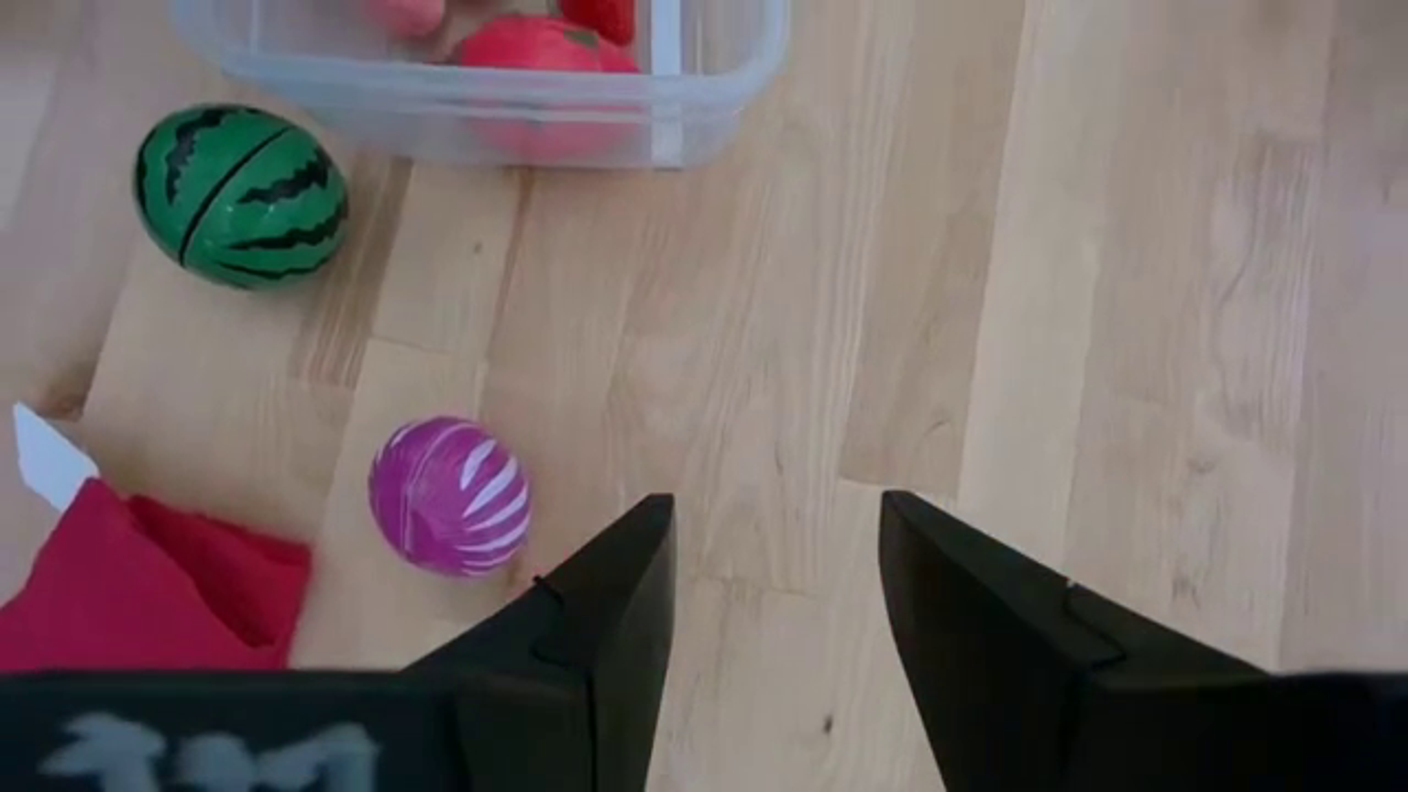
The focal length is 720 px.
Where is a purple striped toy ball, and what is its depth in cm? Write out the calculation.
Position in the image: (447, 482)
Endpoints: (391, 438), (509, 556)
Size in pixels = sqrt((509 - 391)^2 + (556 - 438)^2) = 167 px
Real size: about 5.3 cm
Distance from the camera = focal length * real size / size in pixels = 720 * 5.3 / 167 = 22.9 cm
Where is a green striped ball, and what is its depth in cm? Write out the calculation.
Position in the image: (236, 179)
Endpoints: (240, 106), (240, 287)
Size in pixels = 287 - 106 = 181 px
Real size: about 5.7 cm
Distance from the camera = focal length * real size / size in pixels = 720 * 5.7 / 181 = 22.7 cm
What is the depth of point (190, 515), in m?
0.24
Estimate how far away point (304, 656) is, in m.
0.26
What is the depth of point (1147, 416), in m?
0.29
